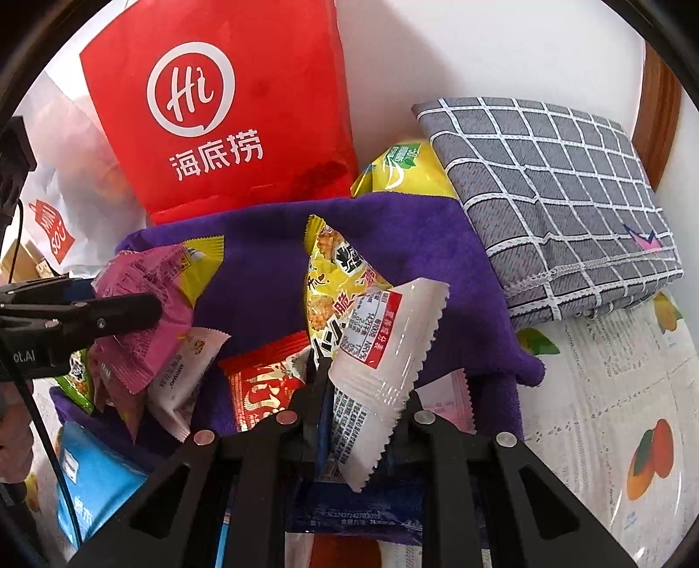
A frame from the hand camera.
1. please estimate depth for the towel at pixel (261,253)
In millimetres, please. Digits only.
219
2. For this image, is the camera closer to the white packet at pixel (385,367) or not, when compared with the red packet at pixel (261,385)? (yes/no)
yes
3. is the spot at (479,115) behind the yellow snack packet at pixel (331,279) depth-wise
(yes/no)
yes
4. How much depth separates the blue packet at pixel (358,511) from the spot at (313,316)? In millimetres, please. Digits only.
60
5. how far away is the pink packet at pixel (164,336) from the camera in this shot
In millimetres, please. Digits only.
118
6. How far away from the viewer does the spot at (316,413) sit? In millimetres, please. Digits only.
81
